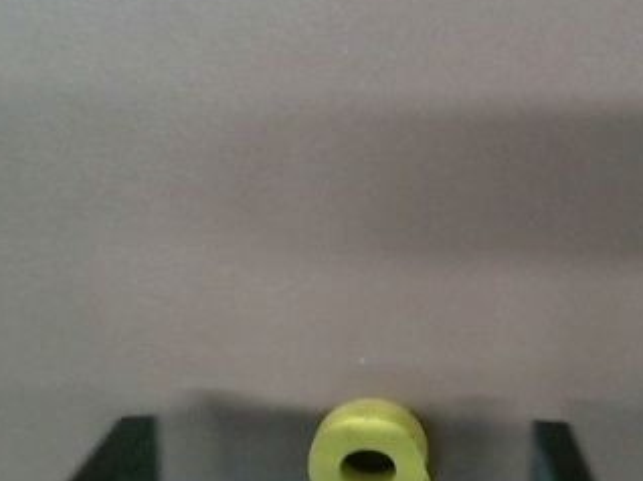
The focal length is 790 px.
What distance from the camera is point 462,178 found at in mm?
152

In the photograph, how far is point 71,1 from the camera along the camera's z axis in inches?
6.07

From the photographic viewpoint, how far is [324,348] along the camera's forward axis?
0.167m

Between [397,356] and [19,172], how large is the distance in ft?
0.284

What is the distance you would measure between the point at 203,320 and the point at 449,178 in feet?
0.196

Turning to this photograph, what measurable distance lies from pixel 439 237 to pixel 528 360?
3.2cm

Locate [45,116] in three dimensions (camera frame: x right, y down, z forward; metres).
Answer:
(-0.055, -0.025, 0.162)

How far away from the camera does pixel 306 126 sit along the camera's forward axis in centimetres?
15.4

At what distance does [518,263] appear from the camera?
0.155 metres

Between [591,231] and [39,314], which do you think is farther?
[39,314]

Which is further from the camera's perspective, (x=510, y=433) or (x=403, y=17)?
(x=510, y=433)

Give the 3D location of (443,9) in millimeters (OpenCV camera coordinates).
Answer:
(23, -44, 143)

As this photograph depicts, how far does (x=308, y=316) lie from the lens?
0.165 meters

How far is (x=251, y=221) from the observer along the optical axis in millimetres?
161

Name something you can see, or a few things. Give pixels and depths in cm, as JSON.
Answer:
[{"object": "yellow rounded letter", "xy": [371, 461], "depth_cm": 17.2}]

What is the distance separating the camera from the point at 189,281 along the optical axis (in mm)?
167
